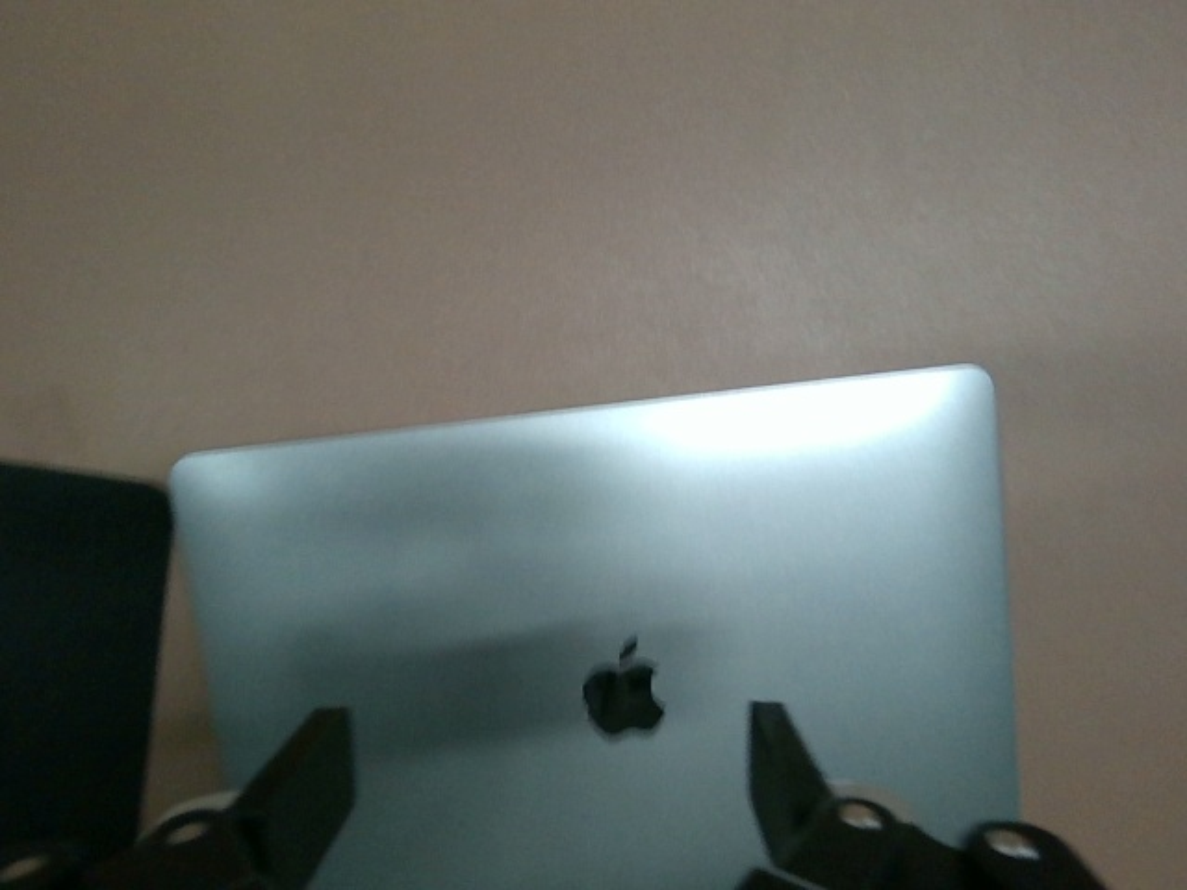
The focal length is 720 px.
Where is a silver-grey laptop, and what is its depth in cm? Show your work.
Pixel: (464, 583)
Endpoints: (214, 699), (1005, 608)
Size in the image = √((1005 - 214)² + (699 - 608)²) = 796 px
True size ≈ 30.3 cm
Depth = focal length × true size / size in the image = 720 × 30.3 / 796 = 27.4 cm
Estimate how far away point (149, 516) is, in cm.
26.5
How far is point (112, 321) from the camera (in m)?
0.259
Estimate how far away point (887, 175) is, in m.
0.265
